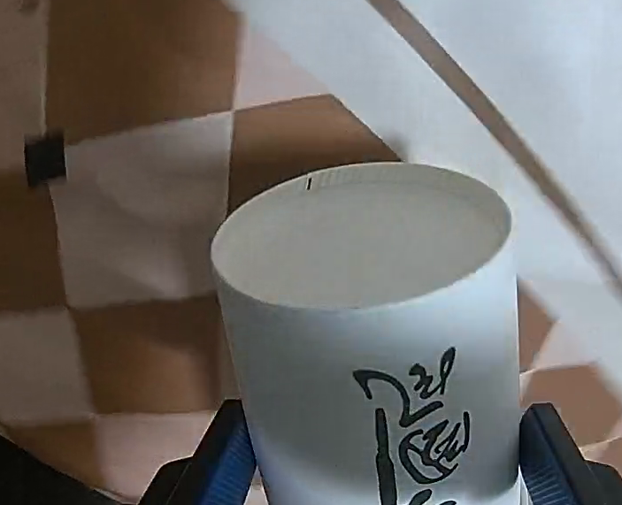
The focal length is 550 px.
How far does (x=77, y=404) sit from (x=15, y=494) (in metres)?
0.081

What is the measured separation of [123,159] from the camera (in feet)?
0.473

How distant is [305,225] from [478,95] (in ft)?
0.201

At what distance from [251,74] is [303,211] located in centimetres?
4.3

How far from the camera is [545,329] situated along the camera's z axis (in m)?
0.180

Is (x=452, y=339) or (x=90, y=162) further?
(x=90, y=162)

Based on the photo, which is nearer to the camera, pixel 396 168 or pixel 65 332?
pixel 396 168

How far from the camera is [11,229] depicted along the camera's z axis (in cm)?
15.8

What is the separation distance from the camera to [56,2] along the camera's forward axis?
0.117 m

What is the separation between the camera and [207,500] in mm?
87

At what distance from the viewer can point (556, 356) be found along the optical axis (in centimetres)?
18.9

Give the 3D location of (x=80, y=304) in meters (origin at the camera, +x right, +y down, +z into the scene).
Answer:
(-0.081, 0.017, 0.177)

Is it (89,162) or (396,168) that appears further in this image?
(89,162)

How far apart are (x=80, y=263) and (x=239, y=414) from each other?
85mm

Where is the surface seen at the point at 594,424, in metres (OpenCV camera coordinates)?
(0.129, 0.080, 0.218)

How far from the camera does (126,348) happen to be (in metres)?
0.188

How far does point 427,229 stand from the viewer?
0.319 ft

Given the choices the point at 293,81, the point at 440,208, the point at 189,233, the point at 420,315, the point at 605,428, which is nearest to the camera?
the point at 420,315

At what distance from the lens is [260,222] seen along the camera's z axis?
0.109 meters

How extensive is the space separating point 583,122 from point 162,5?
115 mm

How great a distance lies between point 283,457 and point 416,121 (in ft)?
0.290

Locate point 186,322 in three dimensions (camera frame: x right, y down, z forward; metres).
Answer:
(-0.043, 0.023, 0.180)

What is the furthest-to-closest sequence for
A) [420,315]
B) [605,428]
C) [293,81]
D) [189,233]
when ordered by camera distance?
[605,428]
[189,233]
[293,81]
[420,315]
